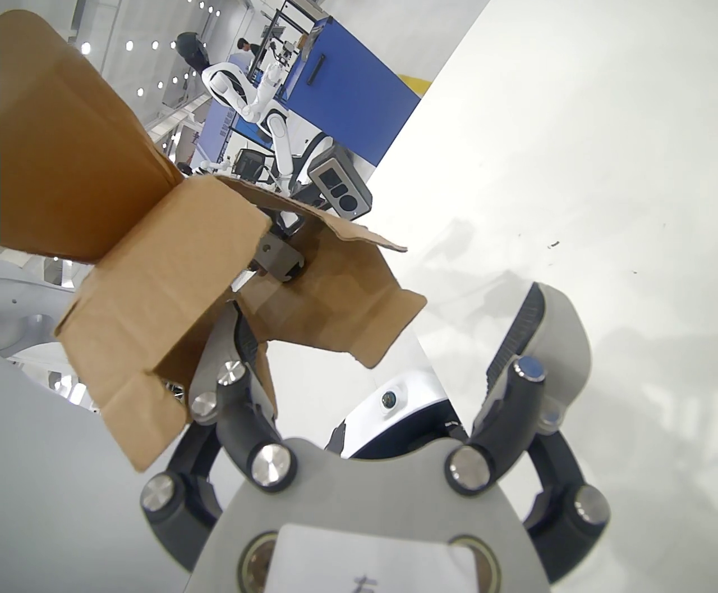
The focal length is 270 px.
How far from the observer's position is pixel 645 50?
0.883 feet

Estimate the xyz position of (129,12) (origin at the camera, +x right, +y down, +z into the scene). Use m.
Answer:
(-3.960, -4.463, 3.749)

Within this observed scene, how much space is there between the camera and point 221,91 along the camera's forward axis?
1.818 metres

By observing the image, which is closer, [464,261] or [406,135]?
[464,261]

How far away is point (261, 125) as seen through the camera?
219.1 cm

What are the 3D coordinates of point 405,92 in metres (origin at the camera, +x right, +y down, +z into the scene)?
(0.174, -0.966, 1.326)

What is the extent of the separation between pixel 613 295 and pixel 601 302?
0.036 ft

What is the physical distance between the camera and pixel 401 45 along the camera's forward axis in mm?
2397

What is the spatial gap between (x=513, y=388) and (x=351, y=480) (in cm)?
4.5

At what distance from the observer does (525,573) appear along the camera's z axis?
43mm

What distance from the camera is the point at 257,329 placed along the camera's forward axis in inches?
6.28

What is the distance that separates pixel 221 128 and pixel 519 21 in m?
4.795

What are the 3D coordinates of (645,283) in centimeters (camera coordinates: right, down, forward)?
(23.5, -0.3, 22.7)

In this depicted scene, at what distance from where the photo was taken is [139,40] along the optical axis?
4.213 metres

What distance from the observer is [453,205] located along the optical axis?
1.394 feet

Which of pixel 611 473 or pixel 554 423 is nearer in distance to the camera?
pixel 554 423

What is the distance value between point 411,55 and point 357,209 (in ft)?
8.772

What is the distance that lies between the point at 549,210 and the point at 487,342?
0.548 ft

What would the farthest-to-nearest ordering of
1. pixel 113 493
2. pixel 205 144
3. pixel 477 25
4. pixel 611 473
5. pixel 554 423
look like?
pixel 205 144 → pixel 477 25 → pixel 113 493 → pixel 611 473 → pixel 554 423

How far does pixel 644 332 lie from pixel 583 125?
0.792ft

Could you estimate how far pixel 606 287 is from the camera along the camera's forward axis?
24.9 centimetres

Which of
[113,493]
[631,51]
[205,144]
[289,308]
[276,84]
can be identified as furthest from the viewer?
[205,144]

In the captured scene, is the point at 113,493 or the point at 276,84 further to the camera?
the point at 276,84
